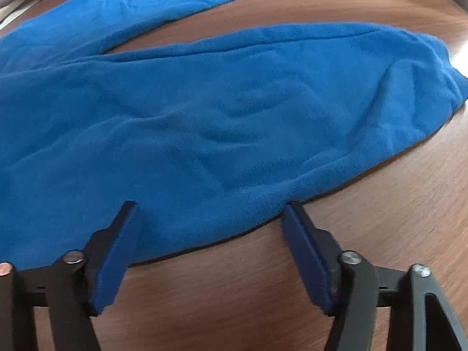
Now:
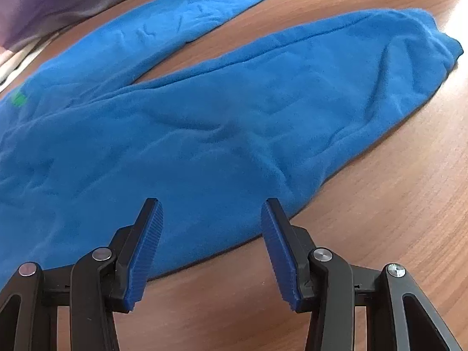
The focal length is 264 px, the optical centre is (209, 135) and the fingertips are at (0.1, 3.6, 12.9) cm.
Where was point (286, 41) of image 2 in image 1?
[275, 38]
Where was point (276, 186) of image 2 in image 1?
[210, 203]
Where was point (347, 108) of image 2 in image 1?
[329, 130]
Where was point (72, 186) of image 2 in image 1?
[9, 152]
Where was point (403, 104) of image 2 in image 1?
[396, 138]
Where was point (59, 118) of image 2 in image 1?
[12, 79]
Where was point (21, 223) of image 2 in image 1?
out of view
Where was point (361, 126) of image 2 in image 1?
[340, 156]
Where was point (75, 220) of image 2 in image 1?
[3, 186]
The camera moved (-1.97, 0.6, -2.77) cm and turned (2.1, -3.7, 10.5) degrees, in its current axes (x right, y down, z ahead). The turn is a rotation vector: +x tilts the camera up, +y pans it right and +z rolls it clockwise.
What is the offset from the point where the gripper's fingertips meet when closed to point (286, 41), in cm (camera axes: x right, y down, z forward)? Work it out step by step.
Same point in image 1: (275, 38)
Lens distortion: too large to triangulate
Depth by eye ≈ 21.5 cm
Right of the camera ≈ 6.8 cm
Down from the camera ≈ -8.3 cm
From the fingertips = (right, down, depth) - fingertips = (6.8, -8.3, 21.5) - (0.1, 3.6, 12.9) = (6.7, -11.9, 8.6) cm
Would the fingertips close on that exact spot? no
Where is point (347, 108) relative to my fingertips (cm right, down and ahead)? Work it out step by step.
Same point in image 1: (329, 130)
Lens distortion: too large to triangulate
Depth by eye ≈ 16.3 cm
Right of the camera ≈ 9.5 cm
Down from the camera ≈ -1.9 cm
From the fingertips = (right, down, depth) - fingertips = (9.5, -1.9, 16.3) - (0.1, 3.6, 12.9) = (9.4, -5.5, 3.4) cm
Would the fingertips close on that exact spot? no
